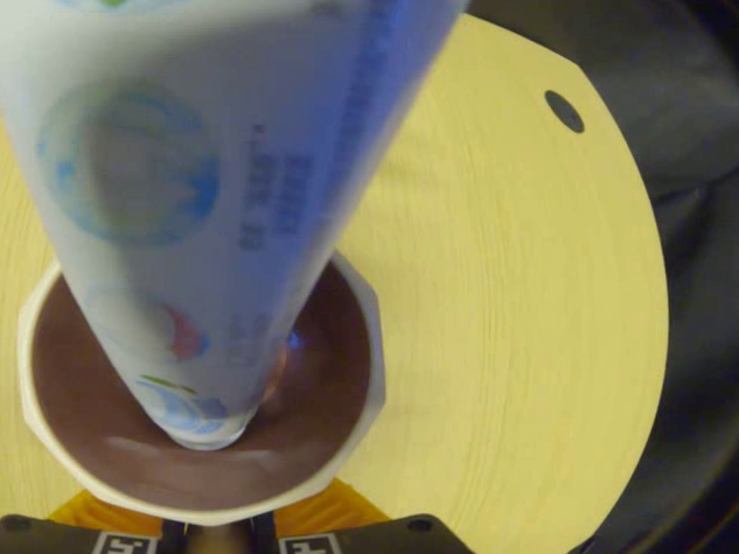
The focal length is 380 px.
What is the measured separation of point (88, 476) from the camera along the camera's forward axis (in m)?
0.048

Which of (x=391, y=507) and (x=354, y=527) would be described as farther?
(x=391, y=507)

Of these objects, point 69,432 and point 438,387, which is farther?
point 438,387

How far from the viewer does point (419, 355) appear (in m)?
0.194

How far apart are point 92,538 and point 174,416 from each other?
0.141ft

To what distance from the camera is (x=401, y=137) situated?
21.5 cm

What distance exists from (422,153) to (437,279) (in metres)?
0.085

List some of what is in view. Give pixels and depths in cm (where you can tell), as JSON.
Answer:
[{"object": "white toothpaste tube", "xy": [222, 102]}, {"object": "white cup", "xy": [63, 464]}, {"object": "pale wooden bench", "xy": [501, 288], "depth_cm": 22.2}]

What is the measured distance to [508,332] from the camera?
220mm

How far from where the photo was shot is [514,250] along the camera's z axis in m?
0.232

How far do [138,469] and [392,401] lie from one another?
14.0cm

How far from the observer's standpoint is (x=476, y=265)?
8.56 inches

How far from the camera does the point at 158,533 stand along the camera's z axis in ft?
0.199

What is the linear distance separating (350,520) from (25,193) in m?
0.217

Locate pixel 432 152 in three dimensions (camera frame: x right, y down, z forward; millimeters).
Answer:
(45, -85, 221)

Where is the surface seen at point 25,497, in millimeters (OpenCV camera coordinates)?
(-161, 140, 98)

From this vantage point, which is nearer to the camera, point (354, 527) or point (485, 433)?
point (354, 527)

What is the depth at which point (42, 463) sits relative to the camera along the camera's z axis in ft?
0.357
